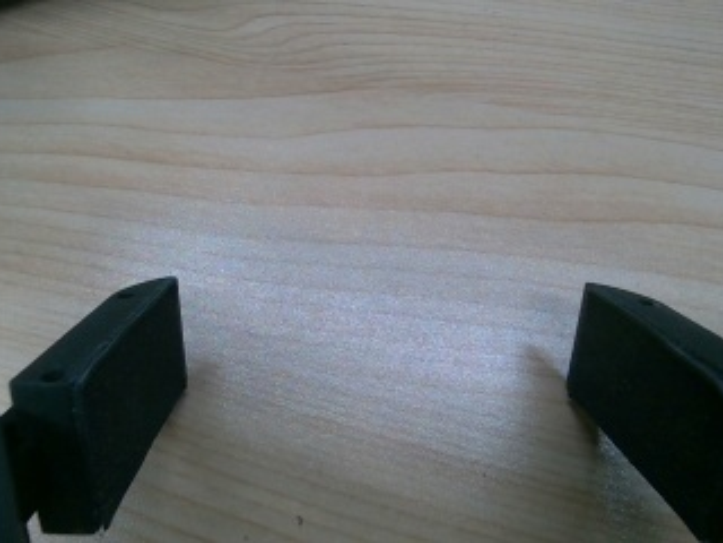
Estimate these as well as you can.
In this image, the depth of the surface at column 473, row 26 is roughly 13 centimeters.
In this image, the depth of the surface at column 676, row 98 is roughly 12 centimeters.
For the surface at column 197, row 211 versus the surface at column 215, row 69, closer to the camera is the surface at column 197, row 211.
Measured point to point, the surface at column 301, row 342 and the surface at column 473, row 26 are 10 centimeters apart.
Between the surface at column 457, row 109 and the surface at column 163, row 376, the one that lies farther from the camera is the surface at column 457, row 109.
